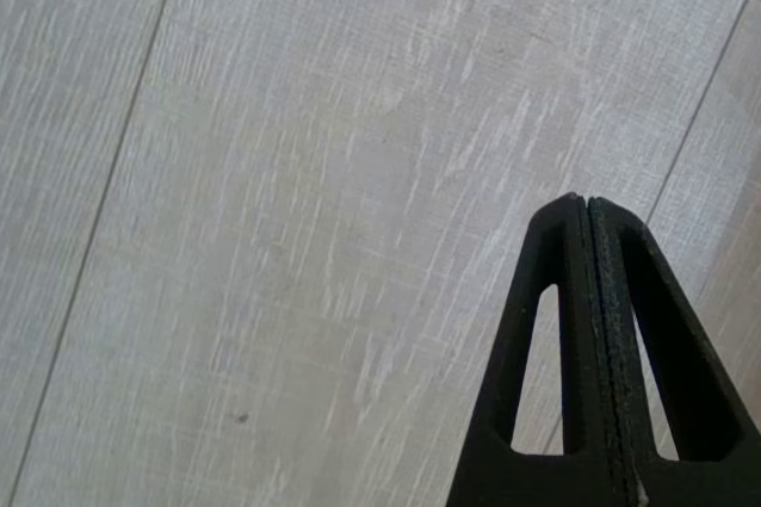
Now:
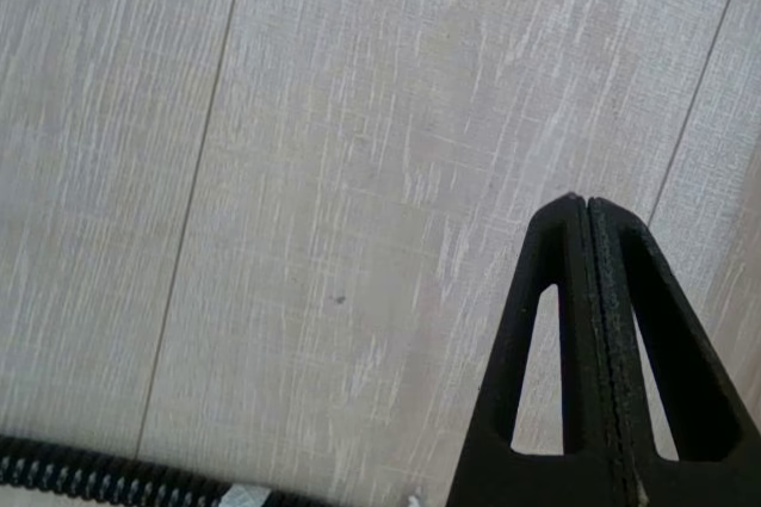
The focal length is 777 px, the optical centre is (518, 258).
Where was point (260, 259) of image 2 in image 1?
[151, 373]
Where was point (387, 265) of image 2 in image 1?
[298, 384]
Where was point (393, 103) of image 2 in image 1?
[317, 209]
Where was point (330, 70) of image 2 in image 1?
[247, 170]
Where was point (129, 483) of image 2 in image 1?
out of view
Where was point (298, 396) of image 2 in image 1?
out of view
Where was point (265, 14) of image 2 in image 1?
[175, 103]
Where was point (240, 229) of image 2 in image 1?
[129, 339]
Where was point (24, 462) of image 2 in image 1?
out of view
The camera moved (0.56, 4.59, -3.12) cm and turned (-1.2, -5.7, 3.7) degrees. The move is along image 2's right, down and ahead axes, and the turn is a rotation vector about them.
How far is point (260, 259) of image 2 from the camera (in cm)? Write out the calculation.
In image 1: (151, 373)
Lens distortion: small
Corrected for the turn = (151, 373) rotated by (1.2, 5.7, -3.7) degrees = (250, 372)
Parallax in y = 372 - 259 = 113 px
Pixels from centre = 372 - 258 = 114 px
Depth = (focal length × move down - pixels from centre × move ahead) / parallax = (777 × 4.59 - 114 × (-3.12)) / 113 = (3566.43 - (-355.68)) / 113 = 3922.11 / 113 = 34.7 cm
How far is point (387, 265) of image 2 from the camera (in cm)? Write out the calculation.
In image 1: (298, 384)
Lens distortion: small
Corrected for the turn = (298, 384) rotated by (1.2, 5.7, -3.7) degrees = (388, 376)
Parallax in y = 376 - 265 = 111 px
Pixels from centre = 376 - 258 = 118 px
Depth = (focal length × move down - pixels from centre × move ahead) / parallax = (777 × 4.59 - 118 × (-3.12)) / 111 = (3566.43 - (-368.16)) / 111 = 3934.59 / 111 = 35.4 cm
